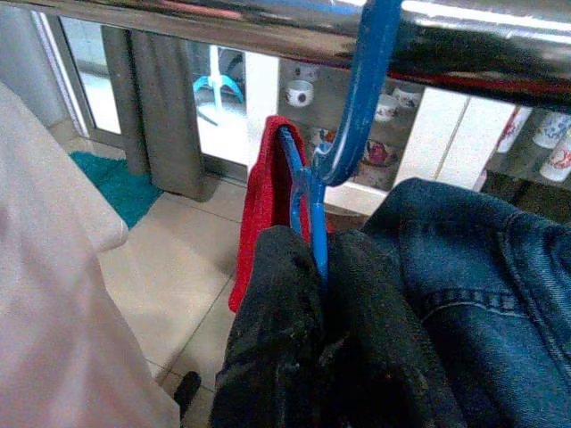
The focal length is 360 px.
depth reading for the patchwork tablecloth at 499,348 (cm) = not in the image
camera range to the point at 507,235 (cm) = 13.6
the point at 429,191 distance from lens (cm) = 17.7
blue denim garment position in the image = 482,267
